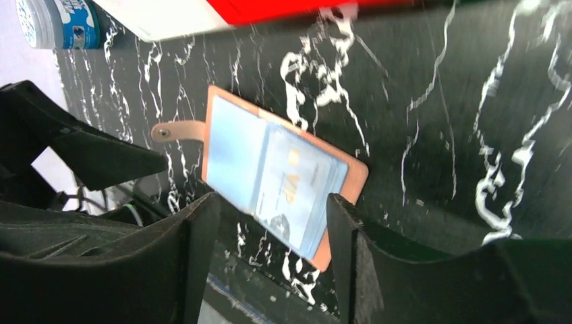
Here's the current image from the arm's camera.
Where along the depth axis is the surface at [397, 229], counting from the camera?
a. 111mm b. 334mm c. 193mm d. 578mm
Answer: c. 193mm
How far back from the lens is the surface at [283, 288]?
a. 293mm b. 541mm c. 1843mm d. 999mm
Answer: a. 293mm
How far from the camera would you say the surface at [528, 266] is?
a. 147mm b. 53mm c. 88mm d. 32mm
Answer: d. 32mm
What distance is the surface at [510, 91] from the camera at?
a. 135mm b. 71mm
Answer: a. 135mm
